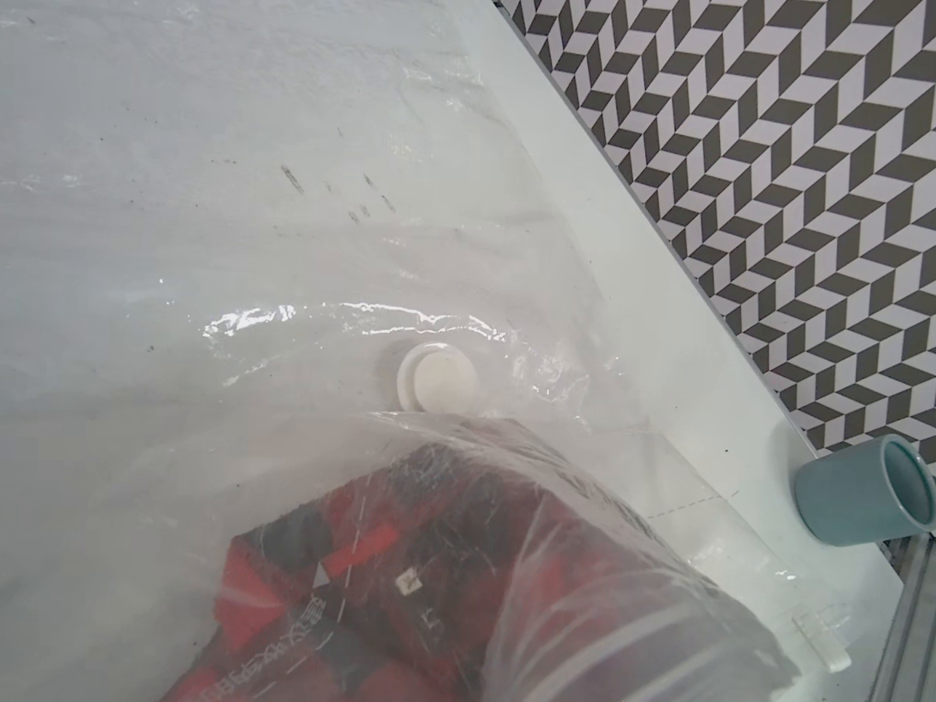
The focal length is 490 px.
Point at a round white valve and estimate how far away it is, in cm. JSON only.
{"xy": [436, 377], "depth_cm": 30.6}
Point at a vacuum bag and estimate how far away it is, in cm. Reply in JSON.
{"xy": [91, 272], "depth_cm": 24.8}
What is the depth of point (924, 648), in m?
0.438
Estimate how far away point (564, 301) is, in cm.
40.3
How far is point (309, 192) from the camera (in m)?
0.327
